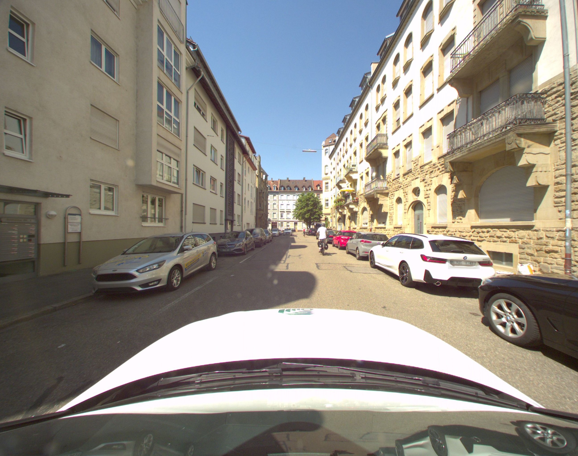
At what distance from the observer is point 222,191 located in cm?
2262

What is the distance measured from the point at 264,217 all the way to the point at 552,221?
172 ft

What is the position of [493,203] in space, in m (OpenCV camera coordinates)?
(7.93, -0.90, 8.54)

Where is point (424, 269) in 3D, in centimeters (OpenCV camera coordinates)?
(318, 103, 526)

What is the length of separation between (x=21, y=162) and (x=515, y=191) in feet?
51.1

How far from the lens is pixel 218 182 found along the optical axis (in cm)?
2099

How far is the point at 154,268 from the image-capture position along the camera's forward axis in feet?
16.8

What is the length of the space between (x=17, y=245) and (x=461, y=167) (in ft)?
50.8

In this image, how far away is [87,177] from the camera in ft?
25.7

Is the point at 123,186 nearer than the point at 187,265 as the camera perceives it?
No

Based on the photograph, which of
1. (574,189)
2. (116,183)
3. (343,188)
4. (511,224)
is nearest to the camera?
(574,189)

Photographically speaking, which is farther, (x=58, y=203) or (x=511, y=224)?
(x=511, y=224)

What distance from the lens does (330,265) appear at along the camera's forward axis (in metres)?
8.84

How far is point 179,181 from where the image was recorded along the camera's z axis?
12.5 m

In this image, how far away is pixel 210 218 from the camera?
19.3m

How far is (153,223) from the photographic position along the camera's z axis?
1157 cm

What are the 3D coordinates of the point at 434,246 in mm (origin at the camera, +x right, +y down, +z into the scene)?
(3481, 489, 5324)

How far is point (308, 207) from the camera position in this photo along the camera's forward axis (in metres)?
54.1

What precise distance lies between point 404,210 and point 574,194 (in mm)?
8848

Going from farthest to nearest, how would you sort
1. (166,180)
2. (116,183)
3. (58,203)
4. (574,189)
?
(166,180) → (116,183) → (58,203) → (574,189)

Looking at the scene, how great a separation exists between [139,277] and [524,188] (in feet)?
39.0

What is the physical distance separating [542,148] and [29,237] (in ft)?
50.6

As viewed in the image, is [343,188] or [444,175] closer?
[444,175]
